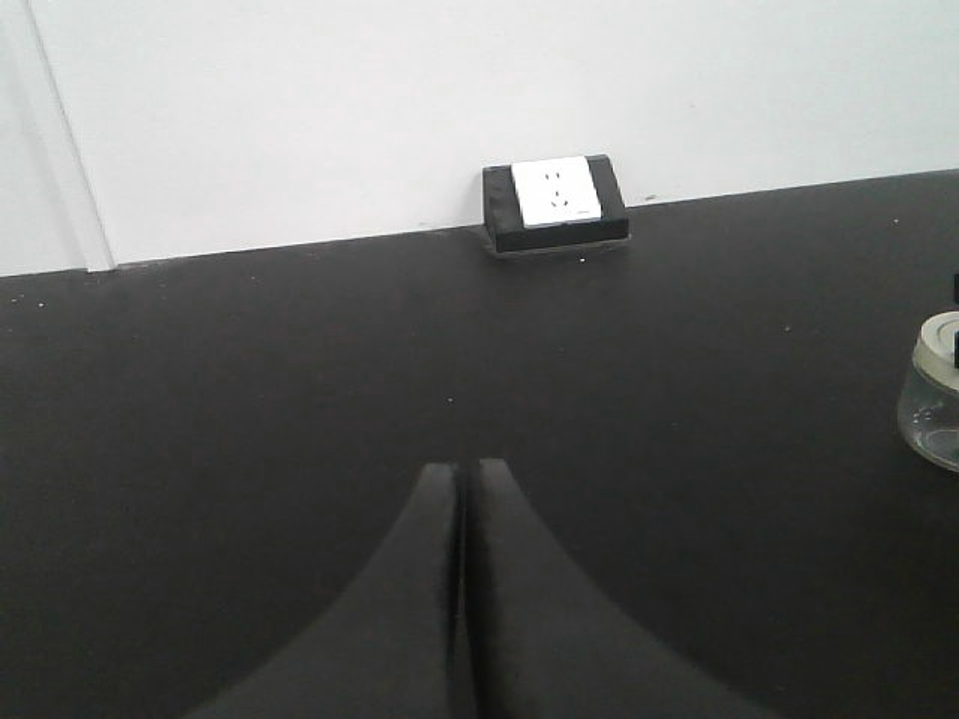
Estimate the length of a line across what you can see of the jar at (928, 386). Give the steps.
Physical size ≈ 8.8 cm
Opposite edges: (928, 318), (928, 460)
Apparent size = 460 - 318 = 142 px
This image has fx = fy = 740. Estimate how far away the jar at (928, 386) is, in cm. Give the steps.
Depth = focal length × physical size / apparent size = 740 × 8.8 / 142 = 45.9 cm
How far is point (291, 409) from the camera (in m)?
0.564
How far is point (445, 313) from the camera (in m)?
0.683
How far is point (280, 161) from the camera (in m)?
0.800
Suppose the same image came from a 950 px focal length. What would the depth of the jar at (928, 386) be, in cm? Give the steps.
Depth = focal length × physical size / apparent size = 950 × 8.8 / 142 = 58.9 cm
